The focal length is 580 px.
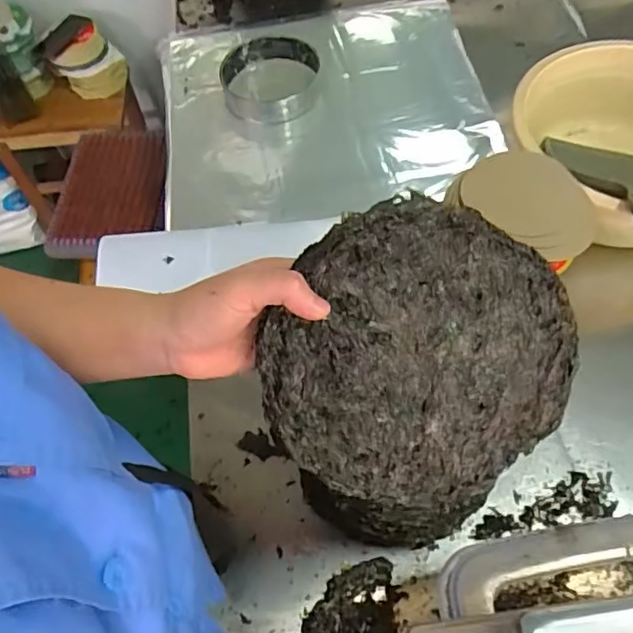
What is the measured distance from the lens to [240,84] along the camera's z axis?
114.4cm

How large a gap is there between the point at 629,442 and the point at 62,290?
679mm

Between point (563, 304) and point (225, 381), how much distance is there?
502mm

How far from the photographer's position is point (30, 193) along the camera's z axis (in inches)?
68.89

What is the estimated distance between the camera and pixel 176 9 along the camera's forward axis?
1.403m

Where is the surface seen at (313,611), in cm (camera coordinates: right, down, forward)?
(-0.3, 33.1, 65.1)

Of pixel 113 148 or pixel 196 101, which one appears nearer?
pixel 196 101

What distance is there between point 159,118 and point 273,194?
1269 millimetres

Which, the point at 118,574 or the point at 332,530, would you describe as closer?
the point at 118,574

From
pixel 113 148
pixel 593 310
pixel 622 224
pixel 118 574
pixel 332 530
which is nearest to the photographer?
pixel 118 574

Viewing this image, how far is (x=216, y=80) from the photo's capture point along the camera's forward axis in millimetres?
1130

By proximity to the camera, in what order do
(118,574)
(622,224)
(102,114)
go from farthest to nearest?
(102,114)
(622,224)
(118,574)

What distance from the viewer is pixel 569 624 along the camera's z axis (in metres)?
0.412

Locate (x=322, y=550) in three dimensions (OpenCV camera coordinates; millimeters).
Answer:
(8, 279, 691)

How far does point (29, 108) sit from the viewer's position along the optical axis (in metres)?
1.535

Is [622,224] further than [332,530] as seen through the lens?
Yes

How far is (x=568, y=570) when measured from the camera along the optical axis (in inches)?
20.34

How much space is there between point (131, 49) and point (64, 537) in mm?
1800

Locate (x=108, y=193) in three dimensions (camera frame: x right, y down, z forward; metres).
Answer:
(-0.469, -0.277, 1.309)

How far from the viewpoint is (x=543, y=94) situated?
0.944 meters

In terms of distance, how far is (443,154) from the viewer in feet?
3.408

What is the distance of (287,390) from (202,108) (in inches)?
35.47

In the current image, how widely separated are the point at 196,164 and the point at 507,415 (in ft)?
2.906
